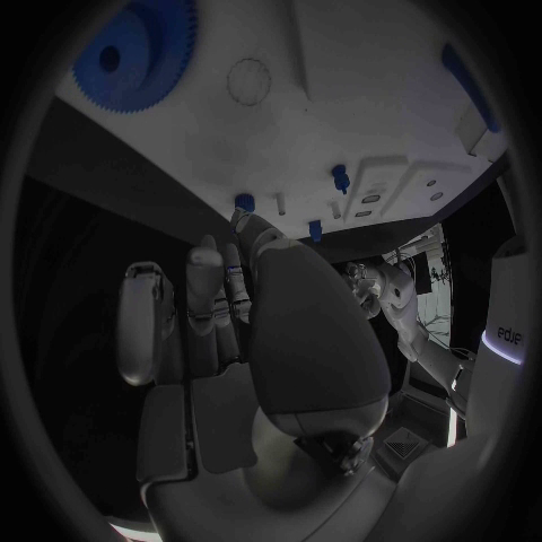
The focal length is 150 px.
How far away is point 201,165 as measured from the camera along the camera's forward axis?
0.105 metres

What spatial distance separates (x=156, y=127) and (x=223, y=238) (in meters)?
0.193

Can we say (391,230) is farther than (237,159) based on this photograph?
Yes

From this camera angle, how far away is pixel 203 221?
190 mm

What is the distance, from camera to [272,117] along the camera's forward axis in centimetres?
7.8

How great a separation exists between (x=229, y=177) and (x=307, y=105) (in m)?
0.082

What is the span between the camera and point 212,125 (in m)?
0.077

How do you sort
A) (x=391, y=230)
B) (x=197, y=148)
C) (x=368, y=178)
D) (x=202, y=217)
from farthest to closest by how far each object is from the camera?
(x=391, y=230) > (x=202, y=217) > (x=368, y=178) > (x=197, y=148)

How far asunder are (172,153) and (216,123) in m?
0.039

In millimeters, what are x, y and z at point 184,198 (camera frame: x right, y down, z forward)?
(-86, -60, 138)

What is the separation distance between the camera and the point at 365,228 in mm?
274

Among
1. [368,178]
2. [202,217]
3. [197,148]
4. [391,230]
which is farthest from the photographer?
[391,230]

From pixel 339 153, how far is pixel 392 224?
24.7 centimetres

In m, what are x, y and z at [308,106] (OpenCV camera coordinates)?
(0.025, -0.081, 0.071)

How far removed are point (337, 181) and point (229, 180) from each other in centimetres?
9.9

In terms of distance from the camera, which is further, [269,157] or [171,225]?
[171,225]

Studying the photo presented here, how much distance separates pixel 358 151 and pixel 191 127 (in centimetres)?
13.0

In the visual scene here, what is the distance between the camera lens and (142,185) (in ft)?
0.341

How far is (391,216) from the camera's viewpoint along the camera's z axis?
0.205 metres

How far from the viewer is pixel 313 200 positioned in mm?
174

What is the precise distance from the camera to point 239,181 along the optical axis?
13.1 cm

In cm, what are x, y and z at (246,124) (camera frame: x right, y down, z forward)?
(-1.4, -7.6, 8.1)

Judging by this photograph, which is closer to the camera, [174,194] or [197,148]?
[197,148]
